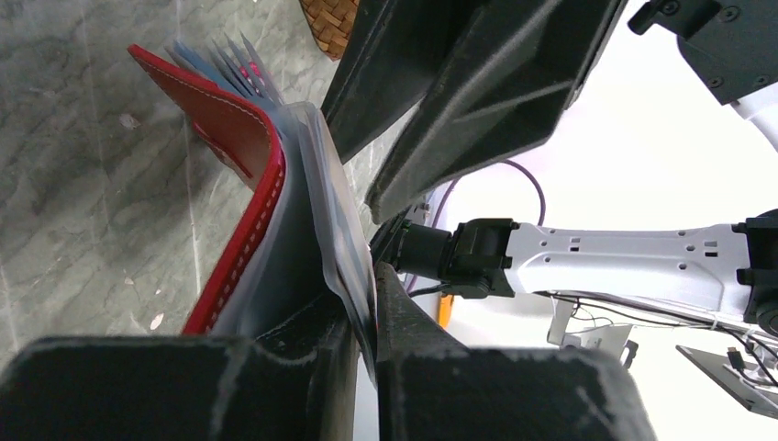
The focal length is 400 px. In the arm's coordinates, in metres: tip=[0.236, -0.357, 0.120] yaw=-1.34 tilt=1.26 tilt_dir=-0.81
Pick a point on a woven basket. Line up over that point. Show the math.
Woven basket: pixel (333, 27)
Where the gripper would land: (163, 228)
Error right in the image ≈ 0.123 m
Error up in the image ≈ 0.092 m
Image right, in the arm's axes = (cos(yaw), sin(yaw)) = (cos(-1.34), sin(-1.34)) = (0.229, -0.973)
Image up, in the arm's axes = (-sin(yaw), cos(yaw)) = (0.973, 0.229)
Move = error right * image right + error up * image up = 0.123 * (0.229, -0.973) + 0.092 * (0.973, 0.229) = (0.118, -0.099) m
New position = tip + move = (0.236, -0.357) + (0.118, -0.099) = (0.354, -0.456) m
Length of the move = sqrt(0.118^2 + (-0.099)^2) = 0.154 m
Already lined up (within 0.02 m)? 0.154 >= 0.02, so no
